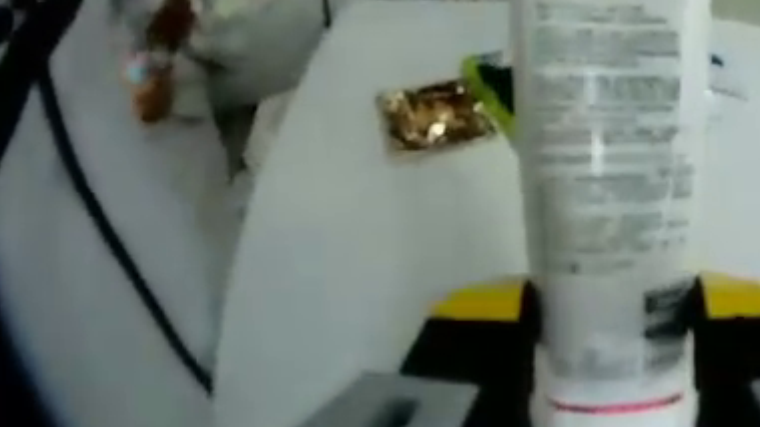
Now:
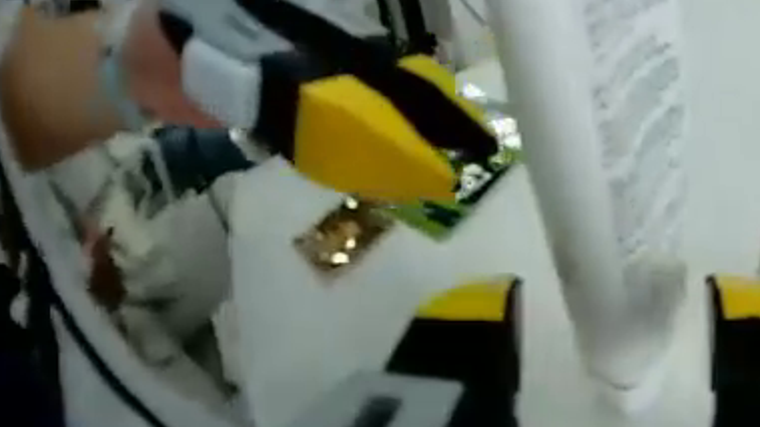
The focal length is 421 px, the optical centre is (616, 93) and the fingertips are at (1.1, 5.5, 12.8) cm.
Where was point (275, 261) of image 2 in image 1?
[347, 105]
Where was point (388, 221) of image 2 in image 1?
[490, 128]
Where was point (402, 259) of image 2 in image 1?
[480, 181]
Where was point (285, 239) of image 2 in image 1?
[371, 87]
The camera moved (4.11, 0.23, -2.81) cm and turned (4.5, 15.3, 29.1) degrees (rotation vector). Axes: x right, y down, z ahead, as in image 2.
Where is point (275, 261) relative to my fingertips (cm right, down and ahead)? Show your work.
Match in image 1: (347, 105)
Lens distortion: too large to triangulate
Depth ≈ 19.7 cm
Right of the camera ≈ -23.0 cm
Down from the camera ≈ 11.4 cm
From the fingertips = (right, down, depth) - fingertips = (-23.0, 11.4, 19.7) - (1.1, 5.5, 12.8) = (-24.1, 5.9, 6.9) cm
Would the fingertips close on that exact spot? no
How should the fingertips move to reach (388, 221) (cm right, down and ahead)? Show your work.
Match in image 1: (490, 128)
Lens distortion: too large to triangulate
Depth ≈ 23.8 cm
Right of the camera ≈ -15.0 cm
Down from the camera ≈ 8.4 cm
From the fingertips = (right, down, depth) - fingertips = (-15.0, 8.4, 23.8) - (1.1, 5.5, 12.8) = (-16.1, 2.9, 11.0) cm
Would the fingertips close on that exact spot? no
